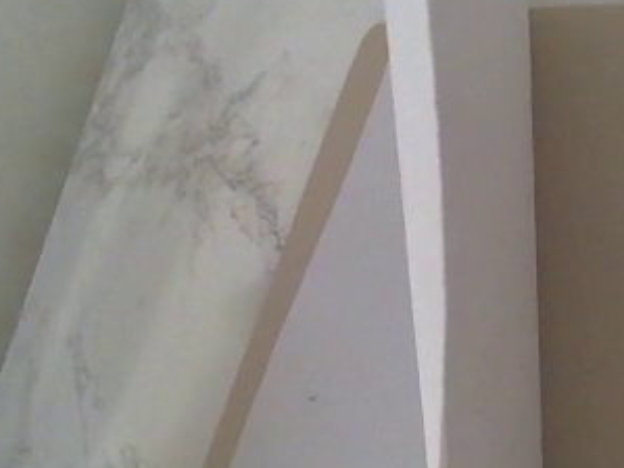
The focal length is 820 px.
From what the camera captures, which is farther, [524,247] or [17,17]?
[17,17]

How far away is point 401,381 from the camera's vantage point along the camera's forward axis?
7.51 inches

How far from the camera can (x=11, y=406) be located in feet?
1.769

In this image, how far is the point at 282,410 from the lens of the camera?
235 mm

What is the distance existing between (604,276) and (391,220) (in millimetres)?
78

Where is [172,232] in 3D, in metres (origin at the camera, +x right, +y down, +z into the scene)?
(-0.059, 0.000, 0.366)

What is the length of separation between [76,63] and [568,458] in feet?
1.820

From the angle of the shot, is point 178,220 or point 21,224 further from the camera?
point 21,224

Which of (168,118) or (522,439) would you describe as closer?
(522,439)

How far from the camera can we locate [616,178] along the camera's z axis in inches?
5.85

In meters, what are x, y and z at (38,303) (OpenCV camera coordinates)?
(-0.172, 0.046, 0.552)

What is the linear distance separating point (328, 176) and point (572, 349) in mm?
122

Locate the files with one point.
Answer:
(468, 205)

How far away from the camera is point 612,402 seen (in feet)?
0.438

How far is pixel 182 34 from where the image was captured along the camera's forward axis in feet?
1.456

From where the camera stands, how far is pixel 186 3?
45.3 cm

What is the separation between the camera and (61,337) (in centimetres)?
48.1

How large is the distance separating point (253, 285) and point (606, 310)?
0.154 m
